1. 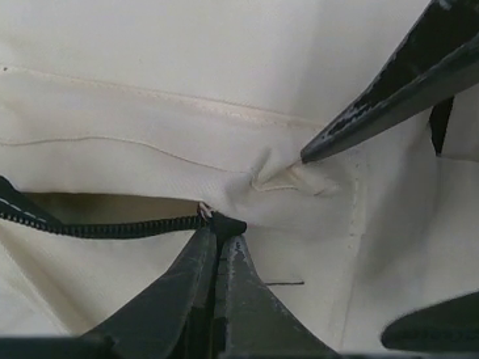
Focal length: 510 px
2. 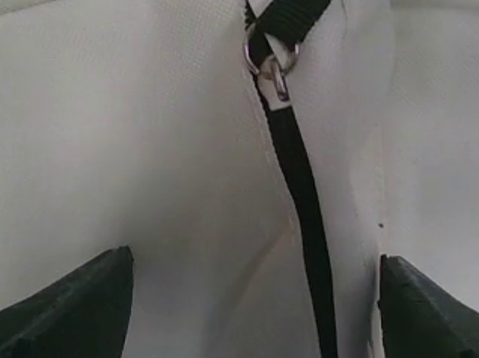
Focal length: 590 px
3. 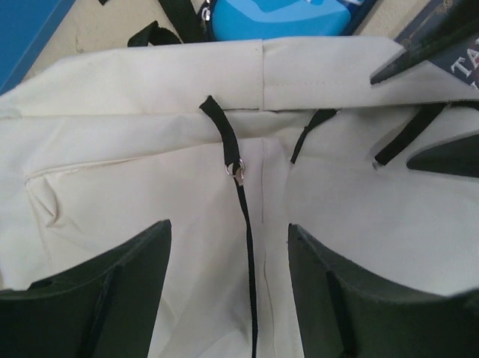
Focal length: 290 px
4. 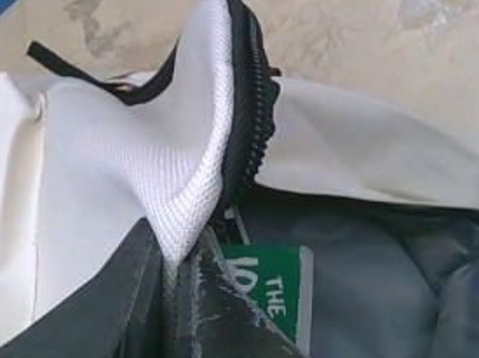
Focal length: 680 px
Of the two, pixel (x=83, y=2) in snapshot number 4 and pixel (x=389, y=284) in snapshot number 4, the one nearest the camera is pixel (x=389, y=284) in snapshot number 4.
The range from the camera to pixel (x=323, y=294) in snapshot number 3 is 8.3 cm.
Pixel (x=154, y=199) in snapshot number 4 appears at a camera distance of 13.6 cm.
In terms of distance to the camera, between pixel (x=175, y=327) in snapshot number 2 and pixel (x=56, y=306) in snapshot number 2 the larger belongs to pixel (x=175, y=327) in snapshot number 2.
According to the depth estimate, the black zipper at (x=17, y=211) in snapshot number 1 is 18.6 cm from the camera.
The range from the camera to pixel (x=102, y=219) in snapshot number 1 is 20.3 cm.
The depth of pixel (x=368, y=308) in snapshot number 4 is 35.1 cm.
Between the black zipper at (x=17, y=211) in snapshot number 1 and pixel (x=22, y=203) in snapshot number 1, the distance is 0.7 cm.
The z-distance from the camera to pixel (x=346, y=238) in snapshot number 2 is 14.2 cm.
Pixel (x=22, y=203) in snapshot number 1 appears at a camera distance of 19.2 cm.
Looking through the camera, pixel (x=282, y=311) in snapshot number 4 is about 31.9 cm away.
